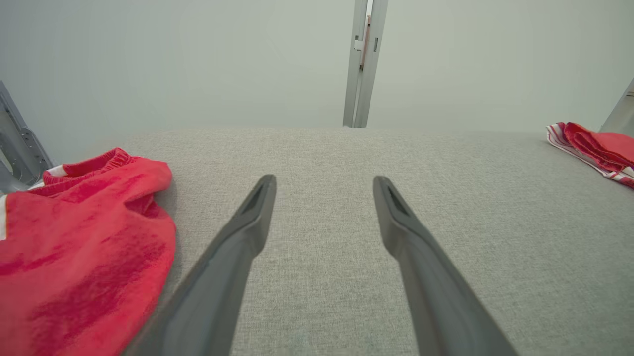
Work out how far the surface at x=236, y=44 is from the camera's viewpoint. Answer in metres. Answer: About 0.635 m.
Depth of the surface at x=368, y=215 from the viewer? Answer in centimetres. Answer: About 25.3 cm.
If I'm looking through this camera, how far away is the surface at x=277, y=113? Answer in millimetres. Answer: About 749 mm.
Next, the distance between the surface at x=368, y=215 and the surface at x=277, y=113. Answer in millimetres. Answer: About 572 mm.
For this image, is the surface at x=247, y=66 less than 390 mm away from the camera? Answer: No.
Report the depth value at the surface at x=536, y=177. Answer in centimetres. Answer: About 33.3 cm.
